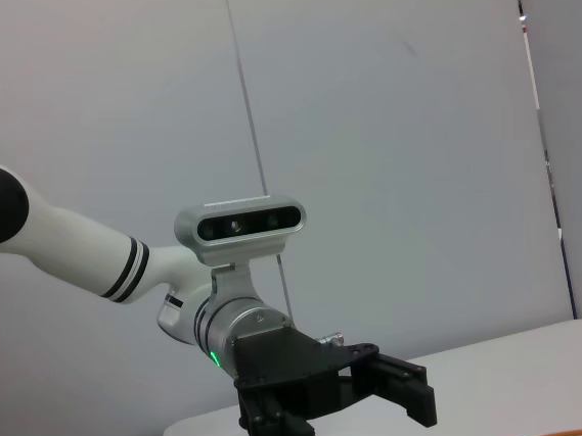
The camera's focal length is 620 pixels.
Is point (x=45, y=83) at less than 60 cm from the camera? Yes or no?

No.

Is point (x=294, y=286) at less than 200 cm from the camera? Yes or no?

Yes.

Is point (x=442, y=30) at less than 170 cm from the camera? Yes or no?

Yes.

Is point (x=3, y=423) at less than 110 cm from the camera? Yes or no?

Yes.

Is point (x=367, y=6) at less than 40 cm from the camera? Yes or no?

No.

